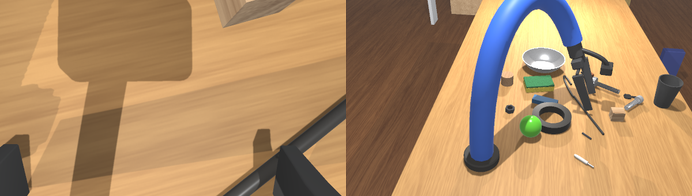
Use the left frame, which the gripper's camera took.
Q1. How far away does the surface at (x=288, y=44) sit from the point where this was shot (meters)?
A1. Around 0.131 m.

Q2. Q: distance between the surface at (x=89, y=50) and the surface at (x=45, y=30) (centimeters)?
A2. Around 2.1 cm.

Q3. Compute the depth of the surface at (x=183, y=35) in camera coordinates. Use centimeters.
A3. Around 12.7 cm.

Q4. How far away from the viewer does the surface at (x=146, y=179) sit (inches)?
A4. Around 4.8 in.

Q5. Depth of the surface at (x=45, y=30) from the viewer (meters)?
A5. Around 0.122 m.

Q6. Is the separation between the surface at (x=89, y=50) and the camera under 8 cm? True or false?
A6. False.

